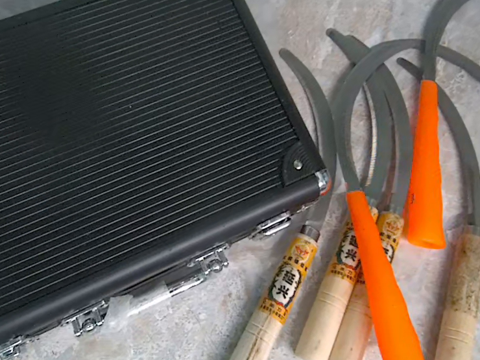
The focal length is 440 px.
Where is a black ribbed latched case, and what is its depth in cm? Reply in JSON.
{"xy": [87, 140], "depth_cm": 30.4}
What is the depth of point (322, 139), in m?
0.384
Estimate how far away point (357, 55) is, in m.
0.411
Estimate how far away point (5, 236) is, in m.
0.284
